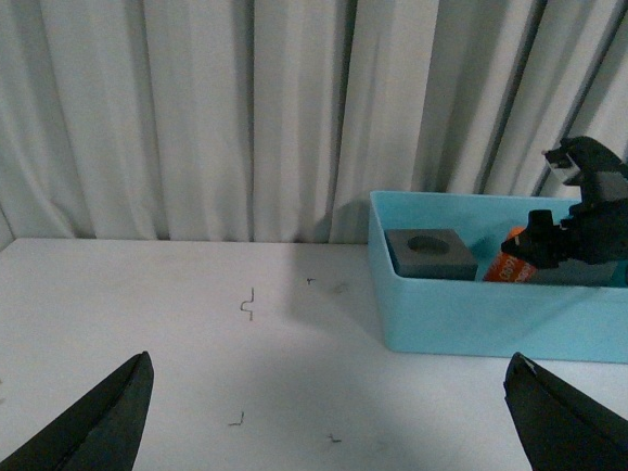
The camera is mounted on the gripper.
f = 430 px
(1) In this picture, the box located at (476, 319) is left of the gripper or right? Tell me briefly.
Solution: Right, no doubt.
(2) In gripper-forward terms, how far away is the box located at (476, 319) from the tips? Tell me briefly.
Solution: The box located at (476, 319) is 28.0 centimeters ahead.
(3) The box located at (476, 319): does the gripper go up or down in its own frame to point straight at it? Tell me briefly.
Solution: You'd move down.
